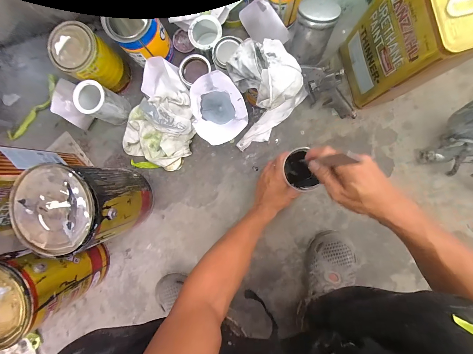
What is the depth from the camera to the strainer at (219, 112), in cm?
41.5
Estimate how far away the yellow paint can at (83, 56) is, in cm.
49.6
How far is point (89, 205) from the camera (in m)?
0.389
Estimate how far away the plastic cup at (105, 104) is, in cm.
51.8
